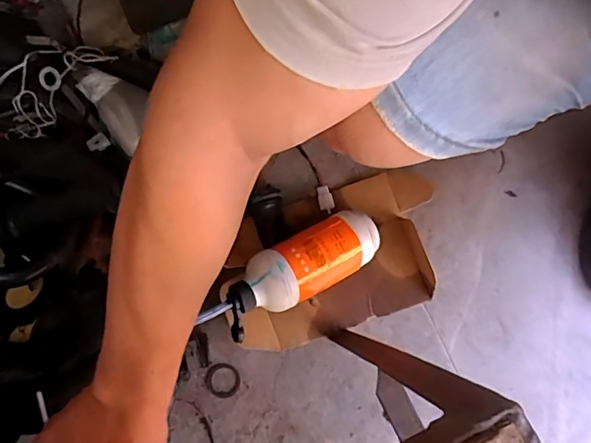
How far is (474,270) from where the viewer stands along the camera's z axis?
1.969 ft

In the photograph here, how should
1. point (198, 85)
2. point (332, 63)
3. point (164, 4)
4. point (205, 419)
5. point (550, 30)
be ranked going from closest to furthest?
point (332, 63) < point (198, 85) < point (550, 30) < point (205, 419) < point (164, 4)

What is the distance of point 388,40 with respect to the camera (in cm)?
21.0

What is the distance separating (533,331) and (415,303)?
0.478 feet

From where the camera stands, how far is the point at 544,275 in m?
0.61

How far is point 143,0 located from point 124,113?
8.11 inches

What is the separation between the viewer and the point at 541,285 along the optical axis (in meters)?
0.60

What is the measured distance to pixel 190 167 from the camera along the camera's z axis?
272 millimetres

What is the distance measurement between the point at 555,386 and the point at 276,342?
326 millimetres

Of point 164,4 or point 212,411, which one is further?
point 164,4

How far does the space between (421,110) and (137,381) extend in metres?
0.27

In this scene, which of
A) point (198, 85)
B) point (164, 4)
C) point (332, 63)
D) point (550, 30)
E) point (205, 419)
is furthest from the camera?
point (164, 4)

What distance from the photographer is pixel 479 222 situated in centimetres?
60.4

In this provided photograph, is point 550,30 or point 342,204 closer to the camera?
point 550,30

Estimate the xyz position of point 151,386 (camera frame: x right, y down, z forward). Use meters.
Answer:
(-0.110, 0.127, 0.371)

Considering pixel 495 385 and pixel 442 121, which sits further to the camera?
pixel 495 385

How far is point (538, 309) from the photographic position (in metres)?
0.60

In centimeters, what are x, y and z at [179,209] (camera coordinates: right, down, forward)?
(-6.8, -0.7, 28.7)

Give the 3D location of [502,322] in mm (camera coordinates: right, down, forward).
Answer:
(241, 118, 594)

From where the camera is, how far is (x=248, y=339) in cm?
53.3

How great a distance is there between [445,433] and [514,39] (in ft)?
0.66

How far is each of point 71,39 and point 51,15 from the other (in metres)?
0.06

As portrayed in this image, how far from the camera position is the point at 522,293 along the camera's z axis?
602mm
